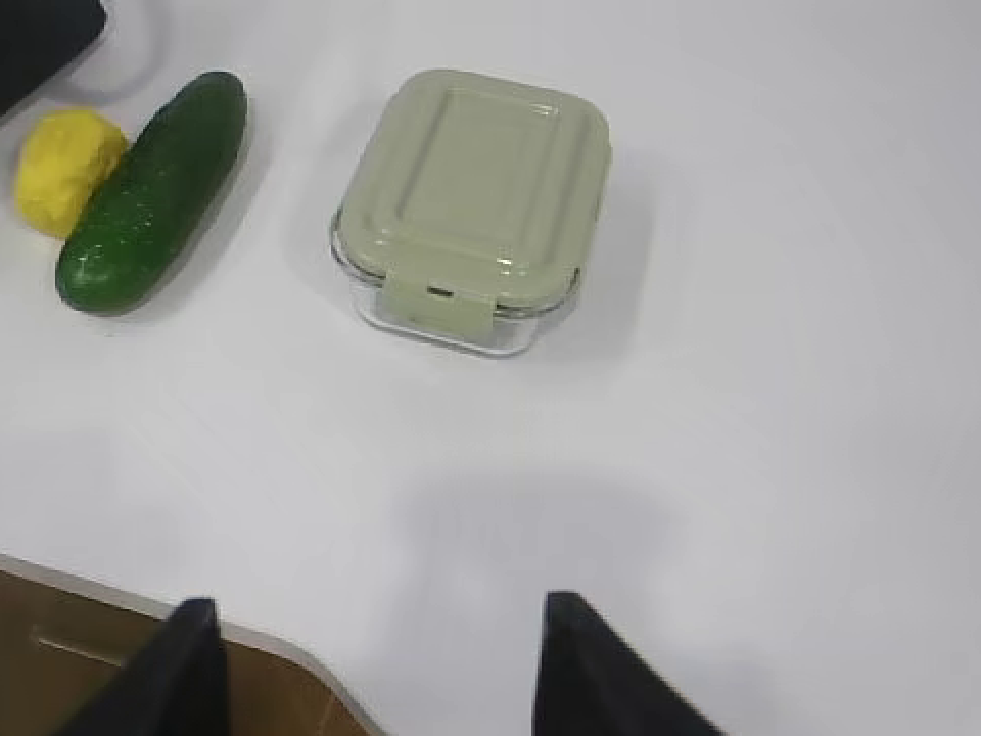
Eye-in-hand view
Looking at the pale green lunch box at pixel (471, 209) and the yellow lemon, which would measure shorter in length if you took a ruler to it?
yellow lemon
Given the location of the pale green lunch box at pixel (471, 209), what camera-frame translation (left/right, up/down, forward/back) would bring the yellow lemon at pixel (76, 148) to it? Measure in meters. Positive means left and up and forward.
(-0.179, -0.035, -0.031)
Is the 0.02 metres finger gap too small to fit the cucumber? Yes or no?
Yes.
Using the pale green lunch box at pixel (471, 209) as the anchor, say whether the cucumber is right or left of it in the image.
left
